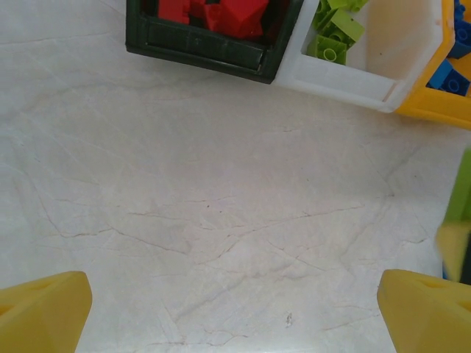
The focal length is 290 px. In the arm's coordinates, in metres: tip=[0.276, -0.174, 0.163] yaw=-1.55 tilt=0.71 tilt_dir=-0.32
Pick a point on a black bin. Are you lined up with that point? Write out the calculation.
Black bin: pixel (199, 48)
Spot straight below the gripper: (182, 257)
Offset right in the image ≈ 0.004 m
Offset up in the image ≈ 0.158 m
Image right, in the arm's axes = (cos(yaw), sin(yaw)) = (cos(-1.55), sin(-1.55)) = (0.021, -1.000)
Image up, in the arm's axes = (-sin(yaw), cos(yaw)) = (1.000, 0.021)
Move = offset right · image right + offset up · image up = 0.004 · (0.021, -1.000) + 0.158 · (1.000, 0.021) = (0.158, -0.001) m
Goal = tip + move = (0.276, -0.174) + (0.158, -0.001) = (0.434, -0.175) m
Distance to move = √(0.158² + (-0.001)²) = 0.158 m
Lined up (within 0.02 m)? 0.158 ≥ 0.02, so no
